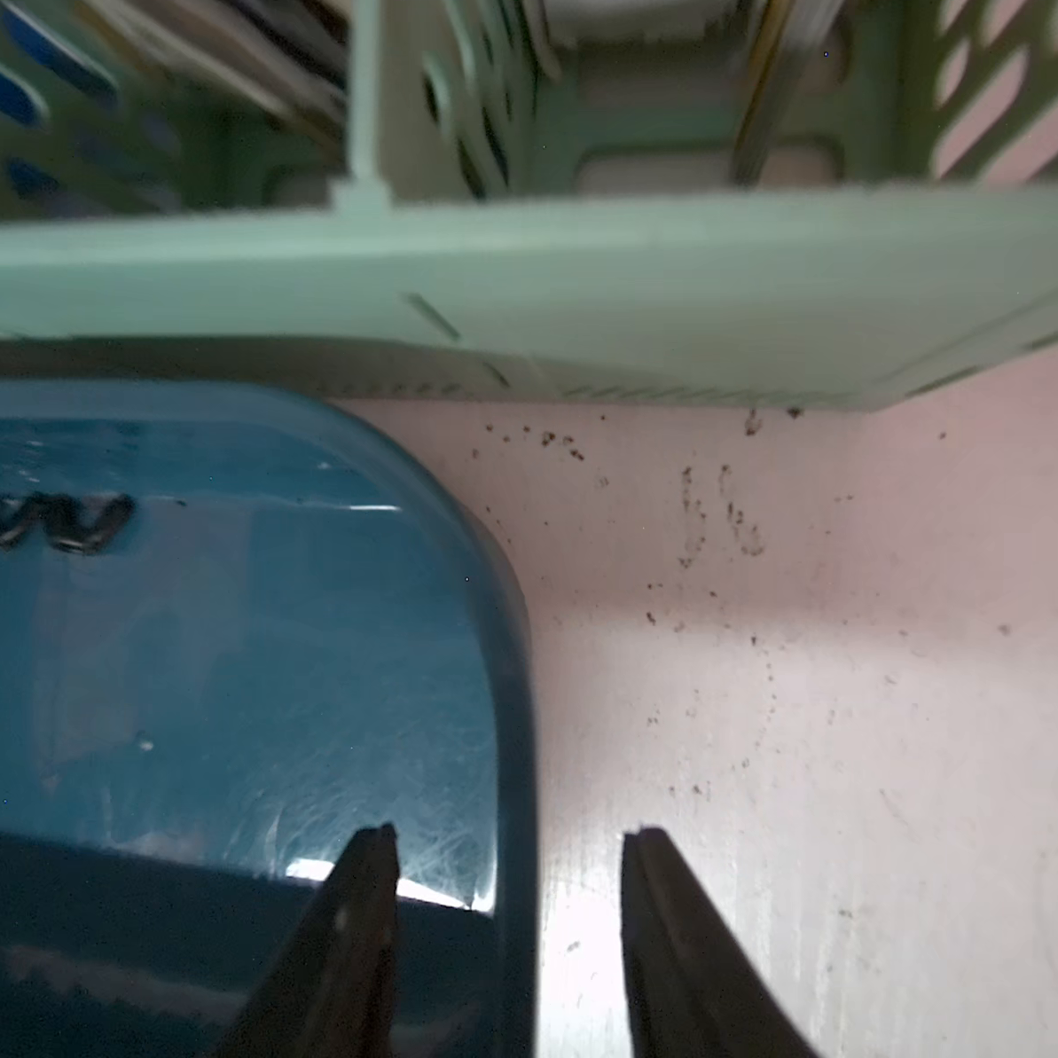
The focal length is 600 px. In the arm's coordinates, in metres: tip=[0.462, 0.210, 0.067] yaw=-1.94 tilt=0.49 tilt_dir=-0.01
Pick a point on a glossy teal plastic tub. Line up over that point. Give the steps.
Glossy teal plastic tub: at (44, 767)
Spot straight below the gripper: (563, 743)
Offset right in the picture ≈ -0.153 m
Offset up in the picture ≈ -0.017 m
Picture right, in the arm's axes = (cos(yaw), sin(yaw)) = (cos(-1.94), sin(-1.94)) = (-0.361, -0.933)
Picture up, in the arm's axes = (-sin(yaw), cos(yaw)) = (0.933, -0.361)
Move = offset right × picture right + offset up × picture up = -0.153 × (-0.361, -0.933) + (-0.017) × (0.933, -0.361) = (0.039, 0.149) m
Target = tip + move = (0.462, 0.210) + (0.039, 0.149) = (0.501, 0.359) m
Distance to move = √(0.039² + 0.149²) = 0.154 m
Lined up before moving (within 0.02 m)? 0.154 ≥ 0.02, so no
